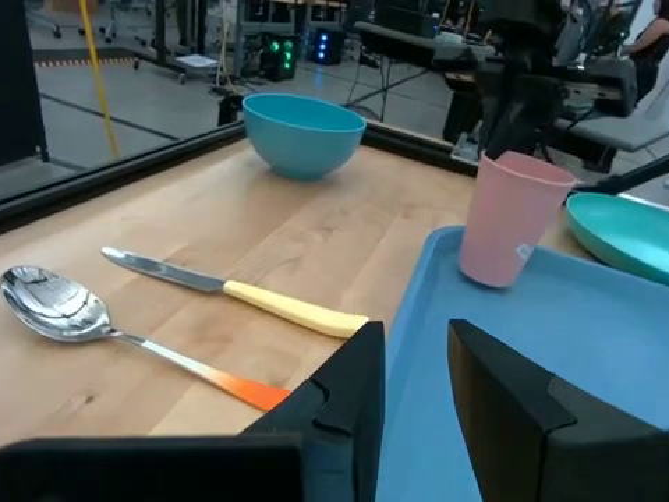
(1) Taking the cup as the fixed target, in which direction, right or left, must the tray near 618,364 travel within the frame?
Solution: left
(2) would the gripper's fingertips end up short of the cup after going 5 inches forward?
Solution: yes
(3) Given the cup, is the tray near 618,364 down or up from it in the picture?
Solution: down
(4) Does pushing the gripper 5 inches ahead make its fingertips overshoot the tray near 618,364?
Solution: no
